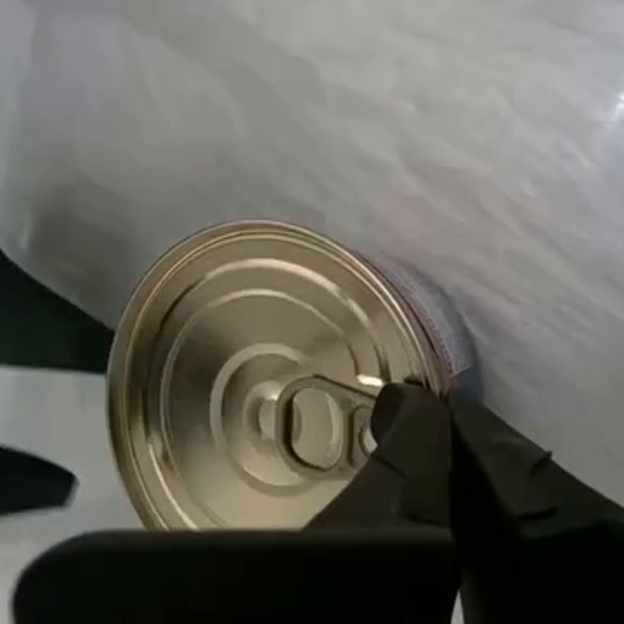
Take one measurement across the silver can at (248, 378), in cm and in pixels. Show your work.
True size ~ 8.8 cm
Opposite edges: (122, 477), (395, 264)
Size in the image = sqrt((395 - 122)**2 + (477 - 264)**2) = 346 px
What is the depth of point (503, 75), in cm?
14.0
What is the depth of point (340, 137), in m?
0.16
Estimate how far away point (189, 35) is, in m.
0.19
